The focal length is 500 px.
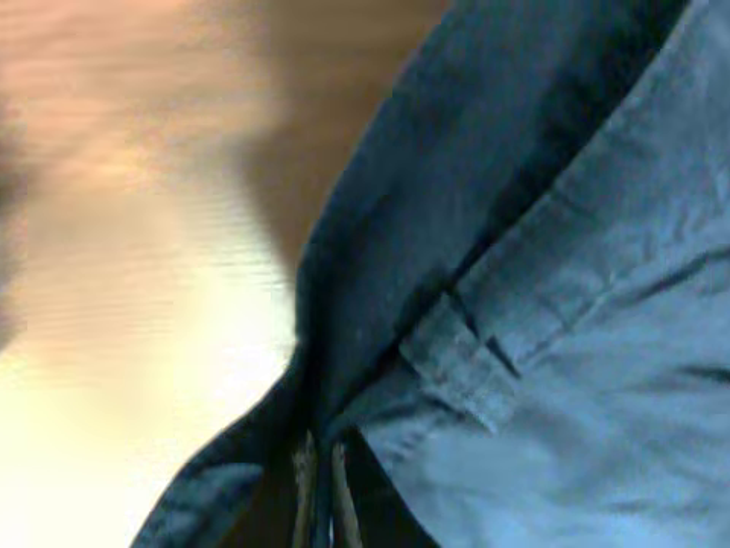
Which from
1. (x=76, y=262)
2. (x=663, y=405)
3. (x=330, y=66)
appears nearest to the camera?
(x=330, y=66)

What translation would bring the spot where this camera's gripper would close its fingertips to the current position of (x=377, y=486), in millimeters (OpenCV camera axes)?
(11, -5, -27)

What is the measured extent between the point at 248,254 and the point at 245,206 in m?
0.02

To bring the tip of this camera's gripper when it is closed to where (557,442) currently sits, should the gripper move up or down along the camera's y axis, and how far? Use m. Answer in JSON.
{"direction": "down", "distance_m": 0.038}

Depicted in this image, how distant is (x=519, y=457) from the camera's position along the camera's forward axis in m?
0.22

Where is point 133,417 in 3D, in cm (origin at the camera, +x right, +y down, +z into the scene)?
(-10.9, 6.7, 22.2)

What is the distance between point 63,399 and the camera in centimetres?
21.8

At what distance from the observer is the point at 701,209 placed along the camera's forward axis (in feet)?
0.60

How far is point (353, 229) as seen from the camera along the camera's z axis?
185 mm

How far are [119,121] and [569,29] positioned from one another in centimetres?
15.8

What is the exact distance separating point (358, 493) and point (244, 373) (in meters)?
0.16

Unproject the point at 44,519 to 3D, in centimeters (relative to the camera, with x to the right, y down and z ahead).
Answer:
(-17.0, 13.1, 24.6)

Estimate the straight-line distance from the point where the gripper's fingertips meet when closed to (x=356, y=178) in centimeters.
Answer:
10.9

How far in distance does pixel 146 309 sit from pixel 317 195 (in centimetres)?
8.8

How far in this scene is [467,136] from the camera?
0.18m

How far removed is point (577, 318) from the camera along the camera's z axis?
19.7 cm

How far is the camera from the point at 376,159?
0.18m

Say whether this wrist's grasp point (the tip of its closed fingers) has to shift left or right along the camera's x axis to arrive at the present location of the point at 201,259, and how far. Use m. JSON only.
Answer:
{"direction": "left", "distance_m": 0.057}

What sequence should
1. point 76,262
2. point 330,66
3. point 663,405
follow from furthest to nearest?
point 663,405 → point 76,262 → point 330,66

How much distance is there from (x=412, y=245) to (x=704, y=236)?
0.10 meters

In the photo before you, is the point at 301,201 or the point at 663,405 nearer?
the point at 301,201

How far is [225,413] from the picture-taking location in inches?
8.68

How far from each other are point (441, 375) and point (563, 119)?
10.7 centimetres

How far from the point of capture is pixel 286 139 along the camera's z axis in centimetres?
17.7

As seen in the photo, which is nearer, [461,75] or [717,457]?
[461,75]

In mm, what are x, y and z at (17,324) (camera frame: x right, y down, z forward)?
(-153, 22, 204)
